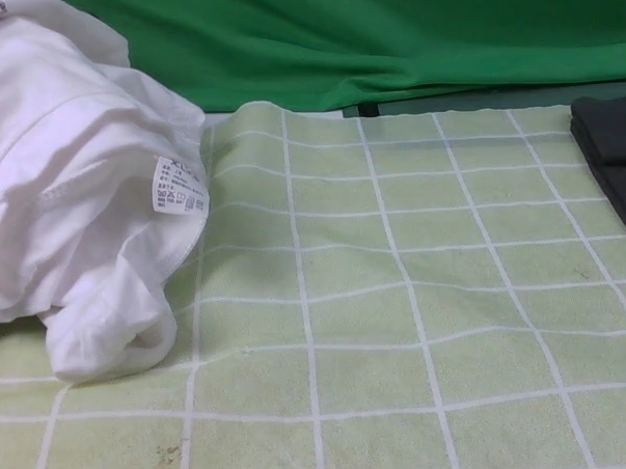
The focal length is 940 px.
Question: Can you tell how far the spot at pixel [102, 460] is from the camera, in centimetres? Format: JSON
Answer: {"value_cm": 33.1}

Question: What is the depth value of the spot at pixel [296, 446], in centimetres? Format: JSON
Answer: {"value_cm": 33.4}

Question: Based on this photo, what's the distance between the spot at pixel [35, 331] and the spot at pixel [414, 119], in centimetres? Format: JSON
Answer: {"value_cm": 27.6}

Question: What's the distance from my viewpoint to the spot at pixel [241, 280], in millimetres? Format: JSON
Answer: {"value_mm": 426}

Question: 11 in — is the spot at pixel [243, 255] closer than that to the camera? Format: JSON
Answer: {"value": false}

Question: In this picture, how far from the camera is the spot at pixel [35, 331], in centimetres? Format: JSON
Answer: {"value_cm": 39.9}

